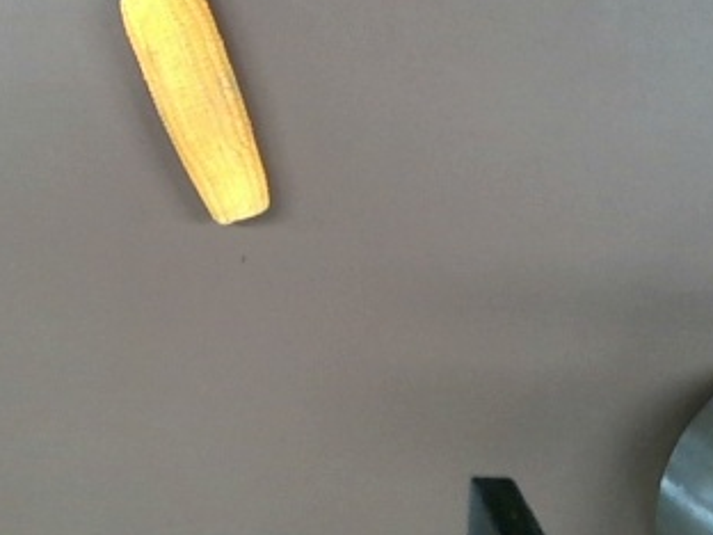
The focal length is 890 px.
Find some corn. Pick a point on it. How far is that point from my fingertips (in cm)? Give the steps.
Where the fingertips would meet: pixel (217, 497), depth ≈ 16.4 cm
Corn: pixel (174, 40), depth ≈ 50.8 cm
Forward = object depth − fingertip depth = 50.8 − 16.4 = 34.4 cm
Right of the fingertips ≈ -4.7 cm
Down from the fingertips ≈ -13.7 cm
Total distance = √(forward² + right² + down²) = √(34.4² + (-4.7)² + (-13.7)²) = 37.3 cm
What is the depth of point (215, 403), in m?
0.579
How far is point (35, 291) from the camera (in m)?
0.569
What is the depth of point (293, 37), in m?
0.553
